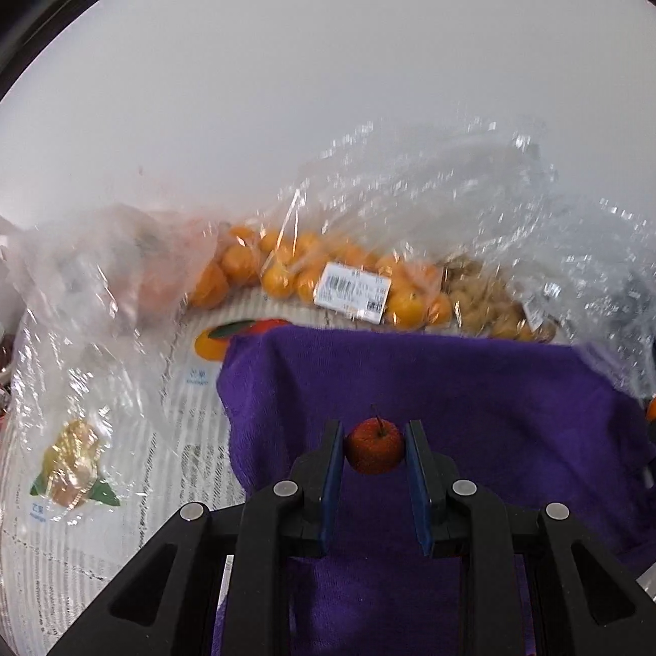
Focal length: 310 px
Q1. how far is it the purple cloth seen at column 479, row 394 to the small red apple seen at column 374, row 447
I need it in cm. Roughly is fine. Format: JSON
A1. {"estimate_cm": 14}

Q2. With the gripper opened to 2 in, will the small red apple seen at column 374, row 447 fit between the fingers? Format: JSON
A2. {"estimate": true}

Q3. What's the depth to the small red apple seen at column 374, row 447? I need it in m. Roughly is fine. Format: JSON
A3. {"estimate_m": 0.11}

